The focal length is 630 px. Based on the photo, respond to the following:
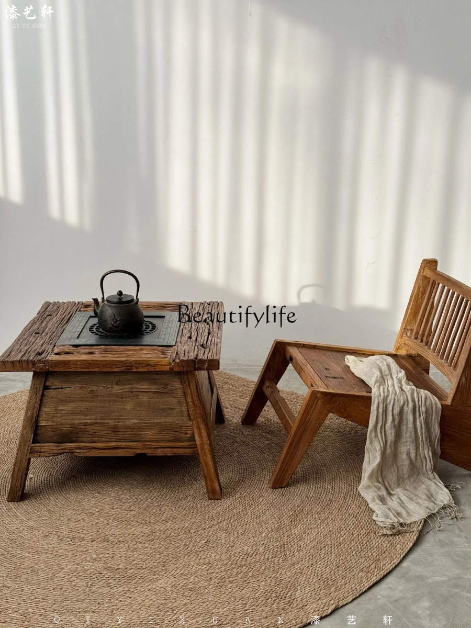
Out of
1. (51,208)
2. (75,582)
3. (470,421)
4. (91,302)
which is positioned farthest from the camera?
(51,208)

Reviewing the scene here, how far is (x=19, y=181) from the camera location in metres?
3.20

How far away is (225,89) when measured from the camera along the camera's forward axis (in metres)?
3.08

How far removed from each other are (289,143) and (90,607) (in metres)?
2.28

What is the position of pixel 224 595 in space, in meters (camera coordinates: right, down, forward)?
(-0.03, 0.77, 1.74)

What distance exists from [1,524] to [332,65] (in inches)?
96.5

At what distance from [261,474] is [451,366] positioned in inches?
31.2

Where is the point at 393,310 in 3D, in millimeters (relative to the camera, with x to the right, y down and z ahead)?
(844, -18, 3383)

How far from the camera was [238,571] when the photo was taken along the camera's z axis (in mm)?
1838

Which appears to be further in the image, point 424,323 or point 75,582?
point 424,323

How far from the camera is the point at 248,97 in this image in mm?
3086

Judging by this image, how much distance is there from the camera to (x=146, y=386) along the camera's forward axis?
210cm

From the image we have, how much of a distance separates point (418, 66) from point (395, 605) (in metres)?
2.42

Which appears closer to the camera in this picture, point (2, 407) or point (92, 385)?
point (92, 385)

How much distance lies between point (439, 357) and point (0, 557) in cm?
162

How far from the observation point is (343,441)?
8.56 ft

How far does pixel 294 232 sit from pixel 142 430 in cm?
153

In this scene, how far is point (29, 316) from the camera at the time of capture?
11.2 ft

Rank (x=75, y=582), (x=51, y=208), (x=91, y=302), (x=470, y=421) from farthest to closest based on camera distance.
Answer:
(x=51, y=208) → (x=91, y=302) → (x=470, y=421) → (x=75, y=582)

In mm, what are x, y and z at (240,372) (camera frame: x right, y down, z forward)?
(26, 309, 3346)

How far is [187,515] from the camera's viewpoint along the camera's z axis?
210cm

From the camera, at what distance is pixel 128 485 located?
228cm

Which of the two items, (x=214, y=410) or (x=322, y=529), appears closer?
(x=322, y=529)
